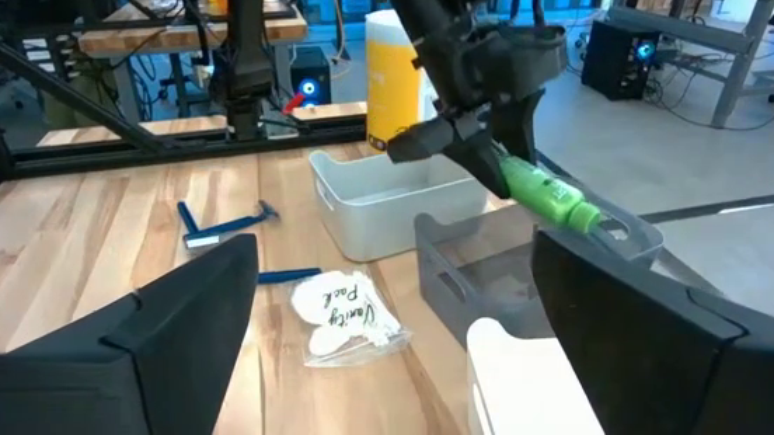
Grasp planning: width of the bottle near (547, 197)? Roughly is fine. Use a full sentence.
The bottle near (547, 197) has a width of 3 cm.
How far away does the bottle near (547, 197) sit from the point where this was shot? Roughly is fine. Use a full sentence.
The camera is separated from the bottle near (547, 197) by 37 cm.
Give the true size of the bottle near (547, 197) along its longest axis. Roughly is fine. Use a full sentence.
Taking its longest dimension, the bottle near (547, 197) measures about 9 cm.
